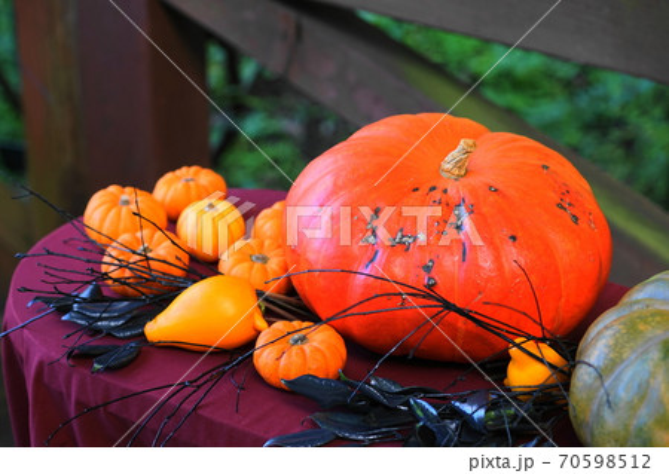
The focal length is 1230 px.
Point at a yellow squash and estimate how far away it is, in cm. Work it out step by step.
Pixel: (534, 367)
Opposite edges: (507, 367), (567, 366)
Apparent size = sqrt((567 - 507)^2 + (367 - 366)^2) = 60 px
Actual size: about 5.0 cm
Distance = focal length * actual size / apparent size = 1230 * 5.0 / 60 = 102.5 cm
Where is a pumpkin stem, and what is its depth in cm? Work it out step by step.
Pixel: (458, 159)
Opposite edges: (445, 177), (472, 140)
Apparent size = sqrt((472 - 445)^2 + (177 - 140)^2) = 46 px
Actual size: about 4.2 cm
Distance = focal length * actual size / apparent size = 1230 * 4.2 / 46 = 112.3 cm
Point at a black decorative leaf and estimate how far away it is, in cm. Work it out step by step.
Pixel: (353, 427)
Opposite edges: (311, 416), (397, 437)
Apparent size = sqrt((397 - 311)^2 + (437 - 416)^2) = 89 px
Actual size: about 7.2 cm
Distance = focal length * actual size / apparent size = 1230 * 7.2 / 89 = 99.5 cm
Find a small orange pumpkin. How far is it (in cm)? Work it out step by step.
Pixel: (298, 351)
Opposite edges: (253, 355), (345, 348)
Apparent size = sqrt((345 - 253)^2 + (355 - 348)^2) = 92 px
Actual size: about 8.0 cm
Distance = focal length * actual size / apparent size = 1230 * 8.0 / 92 = 107.0 cm
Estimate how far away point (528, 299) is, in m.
1.098
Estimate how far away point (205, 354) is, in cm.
111.7
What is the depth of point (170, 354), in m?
1.118
